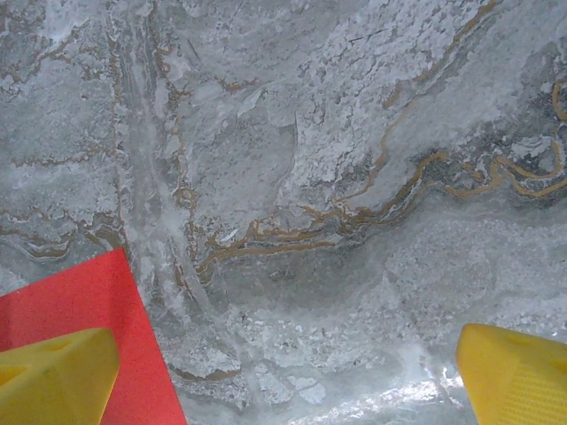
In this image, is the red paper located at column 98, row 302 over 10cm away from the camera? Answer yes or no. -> Yes.
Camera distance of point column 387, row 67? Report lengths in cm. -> 12.8cm.
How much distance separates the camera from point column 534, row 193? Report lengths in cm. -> 11.8cm.
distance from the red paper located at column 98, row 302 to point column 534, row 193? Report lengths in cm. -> 20.6cm.
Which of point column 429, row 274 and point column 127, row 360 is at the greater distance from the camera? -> Point column 127, row 360.
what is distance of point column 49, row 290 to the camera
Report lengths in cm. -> 19.6cm.
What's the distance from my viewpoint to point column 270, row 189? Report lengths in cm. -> 14.8cm.
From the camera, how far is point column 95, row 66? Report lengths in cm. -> 17.0cm.
